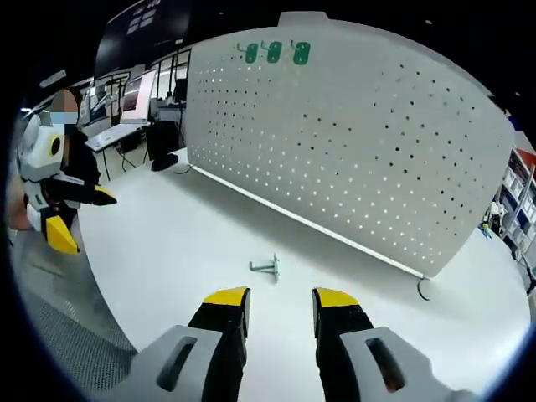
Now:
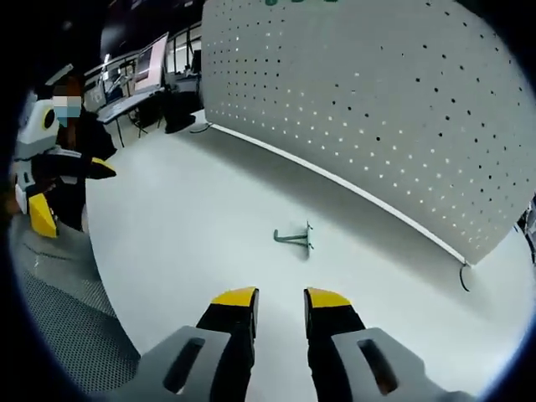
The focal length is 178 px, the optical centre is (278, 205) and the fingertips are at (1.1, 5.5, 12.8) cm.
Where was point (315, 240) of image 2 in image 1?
[281, 269]
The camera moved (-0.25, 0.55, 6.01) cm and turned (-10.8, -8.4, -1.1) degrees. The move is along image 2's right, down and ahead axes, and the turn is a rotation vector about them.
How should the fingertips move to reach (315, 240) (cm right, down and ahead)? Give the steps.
Match in image 1: (281, 269)
Lens distortion: small
With the camera's turn undone = (281, 269) rotated by (10.8, 8.4, 1.1) degrees = (306, 234)
Disparity in x = 306 - 315 = -9 px, too small to triangulate
Estimated depth ~ 20.9 cm
Right of the camera ~ 4.5 cm
Down from the camera ~ 4.2 cm
From the fingertips = (right, down, depth) - fingertips = (4.5, 4.2, 20.9) - (1.1, 5.5, 12.8) = (3.4, -1.3, 8.1) cm
If I closed now, would that point be between the fingertips? no
